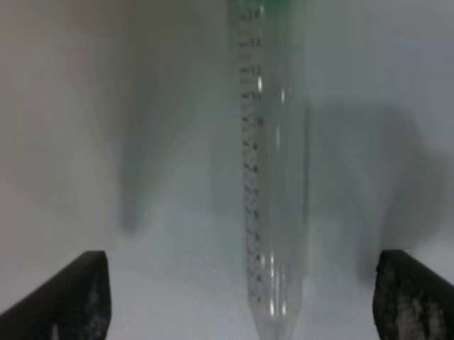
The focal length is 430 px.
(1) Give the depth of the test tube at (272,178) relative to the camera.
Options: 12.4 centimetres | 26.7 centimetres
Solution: 12.4 centimetres
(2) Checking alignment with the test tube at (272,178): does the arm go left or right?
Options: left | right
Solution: right
